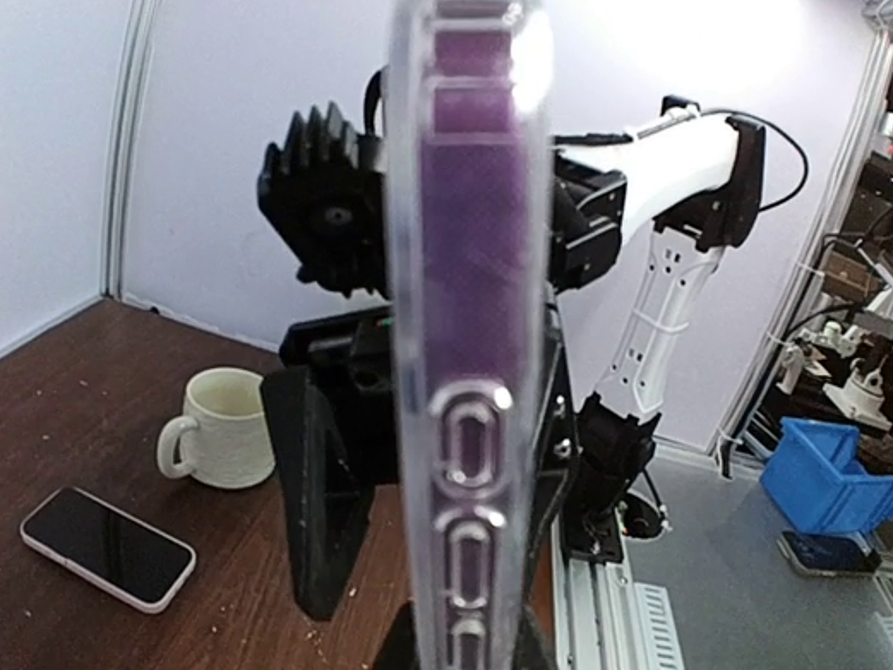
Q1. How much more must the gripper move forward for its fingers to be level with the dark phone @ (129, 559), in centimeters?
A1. ~21.6 centimeters

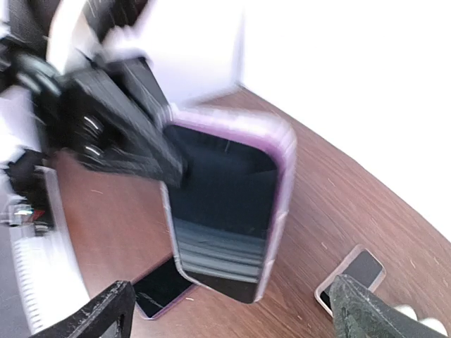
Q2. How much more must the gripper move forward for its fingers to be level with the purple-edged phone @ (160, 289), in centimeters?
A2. ~17.5 centimeters

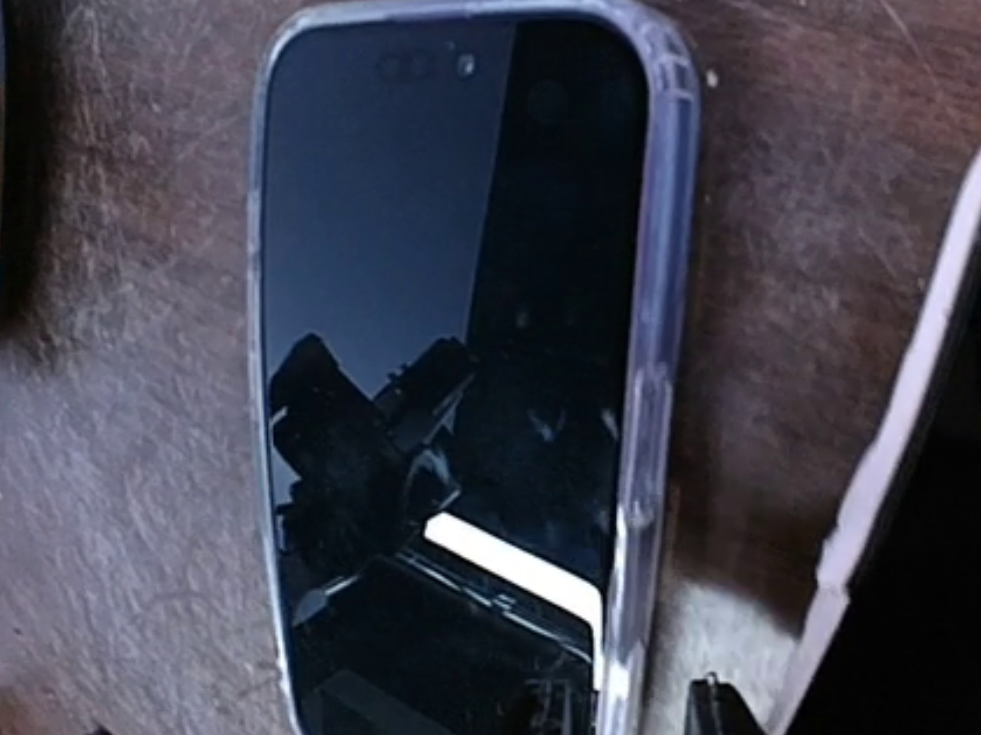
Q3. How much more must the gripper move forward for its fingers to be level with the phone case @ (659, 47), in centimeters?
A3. ~3.2 centimeters

